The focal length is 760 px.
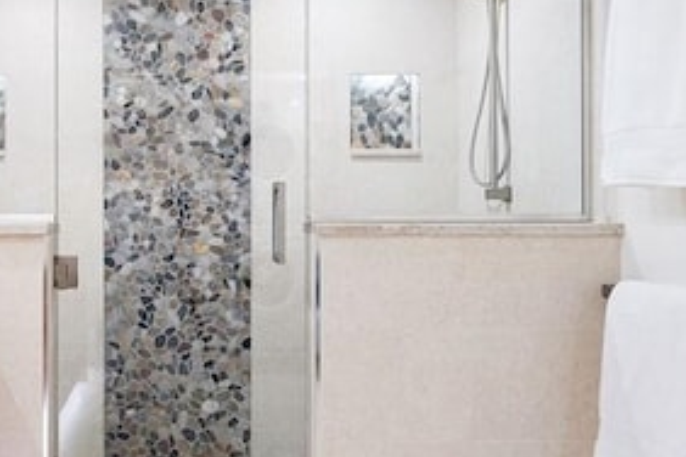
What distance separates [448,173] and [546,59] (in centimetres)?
45

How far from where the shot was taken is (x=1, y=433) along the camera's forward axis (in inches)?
76.2

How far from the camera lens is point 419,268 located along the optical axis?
2208 mm

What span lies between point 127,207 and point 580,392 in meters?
1.41

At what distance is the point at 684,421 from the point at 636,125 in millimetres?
669

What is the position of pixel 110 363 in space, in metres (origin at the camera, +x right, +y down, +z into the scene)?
(-0.78, 0.46, 2.48)

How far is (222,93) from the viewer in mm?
2431

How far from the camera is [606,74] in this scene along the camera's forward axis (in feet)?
6.96

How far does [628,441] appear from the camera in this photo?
2.06 m

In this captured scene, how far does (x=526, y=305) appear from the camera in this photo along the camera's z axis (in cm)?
227

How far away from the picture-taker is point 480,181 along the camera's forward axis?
2459mm

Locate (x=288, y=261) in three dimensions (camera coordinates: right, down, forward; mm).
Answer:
(-182, 101, 2412)

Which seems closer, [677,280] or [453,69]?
[677,280]

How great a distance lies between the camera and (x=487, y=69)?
8.22 feet

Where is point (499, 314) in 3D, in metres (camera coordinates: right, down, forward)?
(0.41, 0.23, 2.25)

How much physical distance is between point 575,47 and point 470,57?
29 centimetres

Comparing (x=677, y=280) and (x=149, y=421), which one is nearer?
(x=677, y=280)

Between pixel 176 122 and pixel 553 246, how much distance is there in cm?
117

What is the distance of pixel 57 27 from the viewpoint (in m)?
2.21

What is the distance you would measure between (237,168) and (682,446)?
1357 millimetres

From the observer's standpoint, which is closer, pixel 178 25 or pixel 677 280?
pixel 677 280
